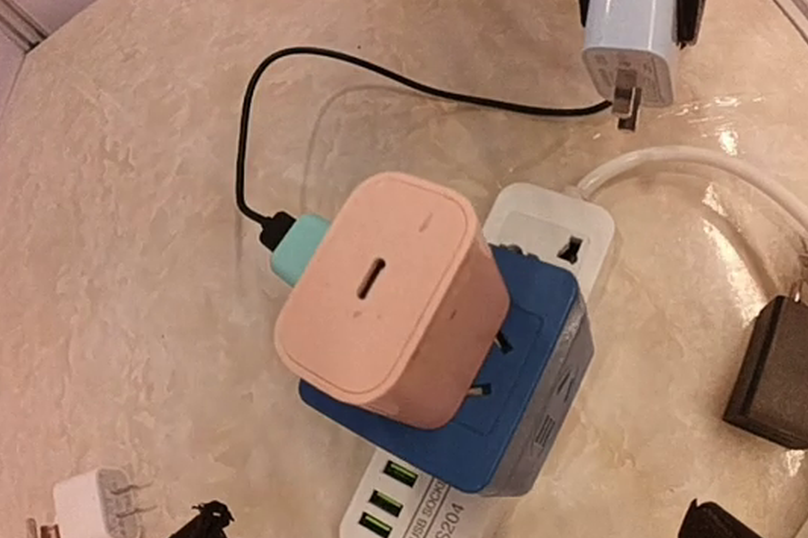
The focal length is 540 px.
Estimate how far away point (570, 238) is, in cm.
19.8
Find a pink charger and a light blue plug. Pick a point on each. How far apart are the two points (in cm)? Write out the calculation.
Pink charger: pixel (391, 317), depth: about 9.0 cm
Light blue plug: pixel (293, 252), depth: about 17.6 cm
Difference across the image: about 4.6 cm
Depth difference = 17.6 - 9.0 = 8.6 cm
Distance = sqrt(difference across the image^2 + depth difference^2) = sqrt(4.6^2 + 8.6^2) = 9.8 cm
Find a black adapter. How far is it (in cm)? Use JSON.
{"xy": [786, 385], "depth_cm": 16.1}
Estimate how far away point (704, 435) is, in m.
0.187
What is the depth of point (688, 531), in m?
0.090
